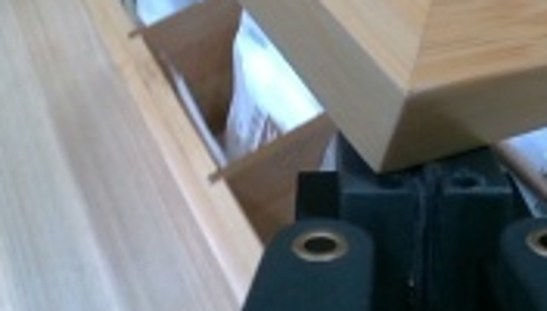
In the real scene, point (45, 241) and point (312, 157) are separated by 5 in, point to point.
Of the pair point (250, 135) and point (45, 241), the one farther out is point (45, 241).
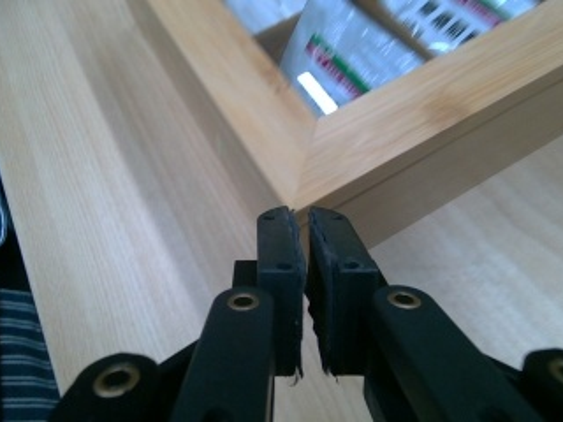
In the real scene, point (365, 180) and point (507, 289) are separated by 4 in, point to point.
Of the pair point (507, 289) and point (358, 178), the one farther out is point (507, 289).
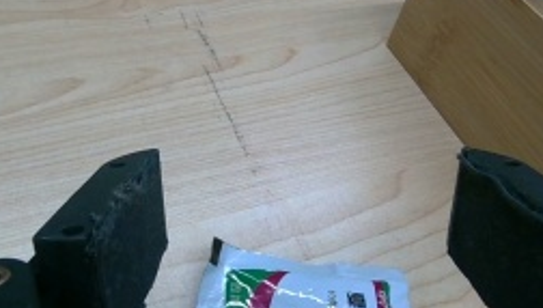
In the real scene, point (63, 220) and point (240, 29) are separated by 9 in, point to point.
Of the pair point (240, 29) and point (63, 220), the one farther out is point (240, 29).
